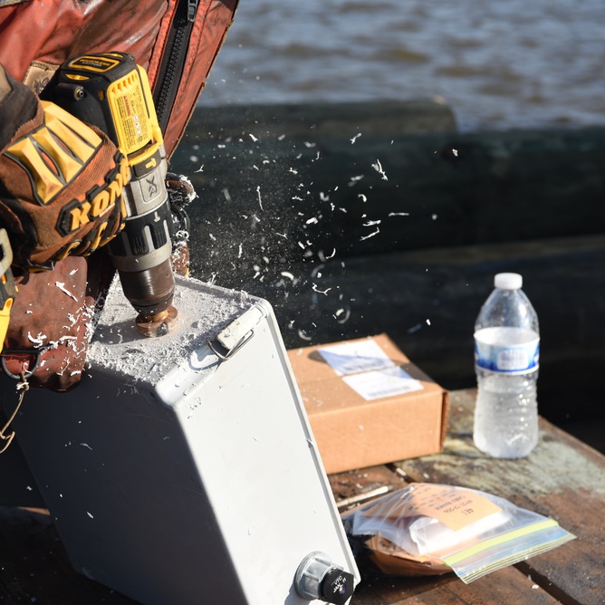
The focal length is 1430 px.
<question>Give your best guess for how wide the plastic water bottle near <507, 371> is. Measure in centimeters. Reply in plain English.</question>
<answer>Probably around 7 cm.</answer>
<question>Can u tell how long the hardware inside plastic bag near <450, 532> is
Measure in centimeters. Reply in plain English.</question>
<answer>21 cm end to end.</answer>
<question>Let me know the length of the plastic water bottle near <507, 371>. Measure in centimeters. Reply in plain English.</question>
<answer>I'd guess 20 cm.</answer>
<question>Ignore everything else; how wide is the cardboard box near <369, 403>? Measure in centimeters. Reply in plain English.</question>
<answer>My estimate is 19 cm.</answer>
